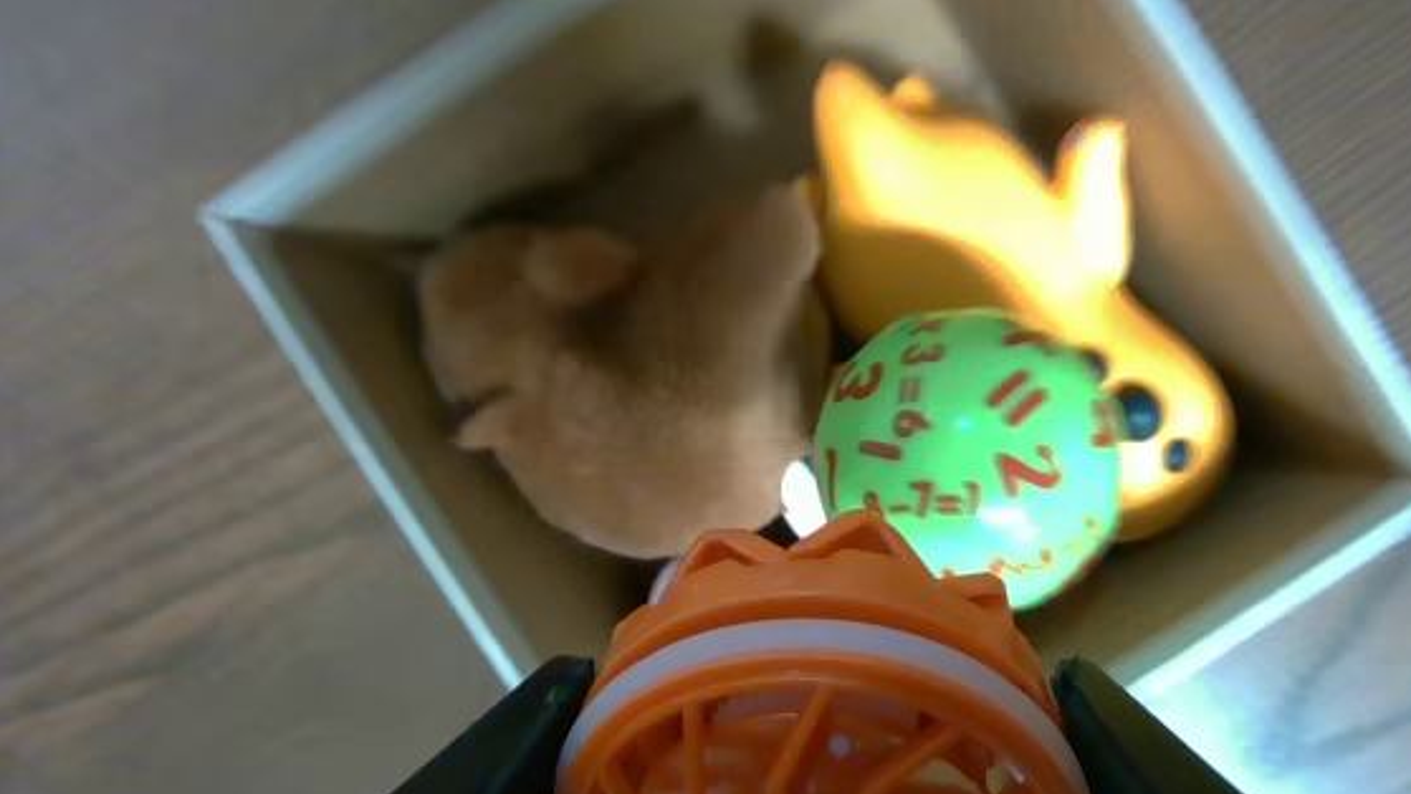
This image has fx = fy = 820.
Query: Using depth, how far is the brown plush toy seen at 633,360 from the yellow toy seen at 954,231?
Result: 8.3 cm
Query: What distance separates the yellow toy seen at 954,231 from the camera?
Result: 20.0 cm
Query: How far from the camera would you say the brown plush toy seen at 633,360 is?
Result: 18.7 cm
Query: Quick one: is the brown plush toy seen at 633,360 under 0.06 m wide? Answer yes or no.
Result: no
